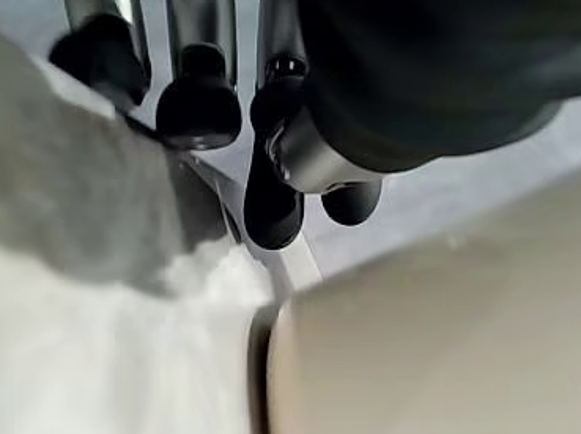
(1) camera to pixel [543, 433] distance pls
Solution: 80mm
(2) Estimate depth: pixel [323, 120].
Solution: 84mm
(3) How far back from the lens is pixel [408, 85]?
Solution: 65mm
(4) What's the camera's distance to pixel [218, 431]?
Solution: 84mm
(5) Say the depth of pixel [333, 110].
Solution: 78mm
